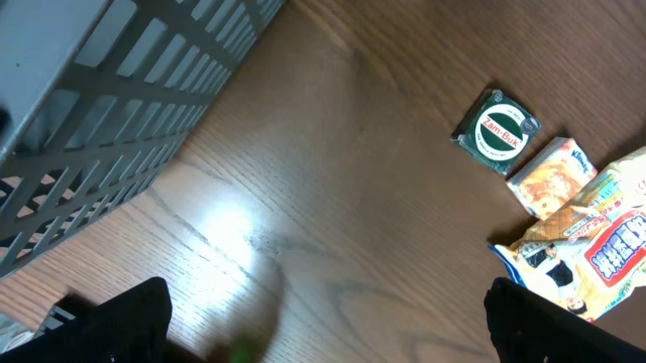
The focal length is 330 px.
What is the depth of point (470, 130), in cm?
32.8
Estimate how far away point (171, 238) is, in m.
0.353
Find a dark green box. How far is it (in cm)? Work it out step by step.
Position in the image: (495, 132)
Opposite edges: (476, 159), (515, 103)
Span in pixels = √((515 - 476)² + (159 - 103)²) = 68 px
Real span ≈ 6.7 cm
Depth = focal length · real span / span in pixels = 330 · 6.7 / 68 = 32.5 cm
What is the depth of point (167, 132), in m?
0.236
